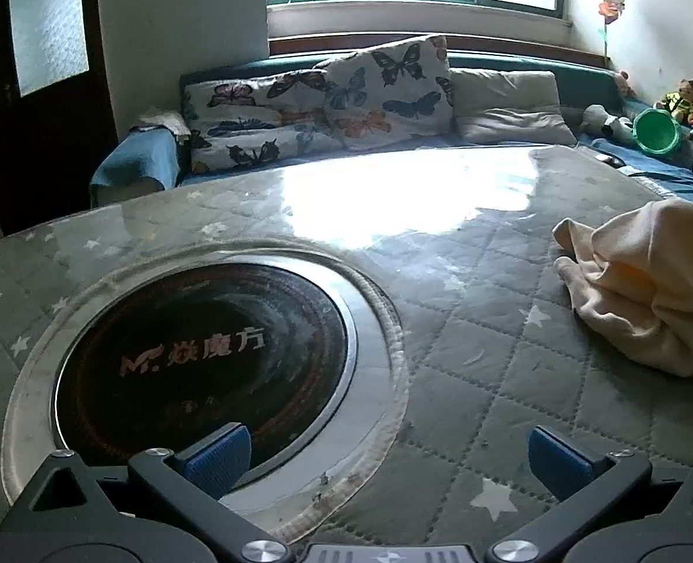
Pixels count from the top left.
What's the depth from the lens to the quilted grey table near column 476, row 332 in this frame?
28.7 cm

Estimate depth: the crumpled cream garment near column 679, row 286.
23.3 cm

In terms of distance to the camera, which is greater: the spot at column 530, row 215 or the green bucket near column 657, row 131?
The green bucket near column 657, row 131

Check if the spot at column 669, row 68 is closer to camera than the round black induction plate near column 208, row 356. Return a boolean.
False

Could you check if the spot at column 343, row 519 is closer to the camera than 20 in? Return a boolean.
True

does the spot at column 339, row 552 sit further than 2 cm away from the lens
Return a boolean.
True

